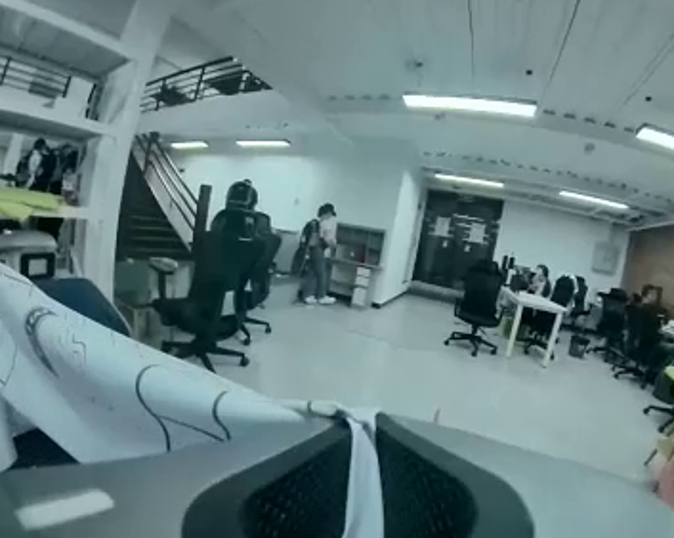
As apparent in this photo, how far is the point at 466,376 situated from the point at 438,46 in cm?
299.8

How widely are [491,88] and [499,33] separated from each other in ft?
2.551

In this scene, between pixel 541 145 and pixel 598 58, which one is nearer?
pixel 598 58

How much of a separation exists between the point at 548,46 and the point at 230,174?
5251 millimetres

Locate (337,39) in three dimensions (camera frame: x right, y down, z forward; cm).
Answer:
(-4.7, -207.0, 220.6)

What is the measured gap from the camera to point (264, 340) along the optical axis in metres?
2.701

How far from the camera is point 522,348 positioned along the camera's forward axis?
11.077 feet

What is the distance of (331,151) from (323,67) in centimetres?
191.5

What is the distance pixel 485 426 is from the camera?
172.6cm

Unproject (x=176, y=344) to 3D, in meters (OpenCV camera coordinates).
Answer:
(-1.156, 0.531, 1.922)

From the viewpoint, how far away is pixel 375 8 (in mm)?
1733

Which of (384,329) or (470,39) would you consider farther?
(384,329)

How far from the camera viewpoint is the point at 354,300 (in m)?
4.357

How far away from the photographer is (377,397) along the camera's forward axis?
2.010 metres

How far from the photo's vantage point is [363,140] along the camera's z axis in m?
4.418

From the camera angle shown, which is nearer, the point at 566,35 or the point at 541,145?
the point at 566,35

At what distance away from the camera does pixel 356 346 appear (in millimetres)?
2907
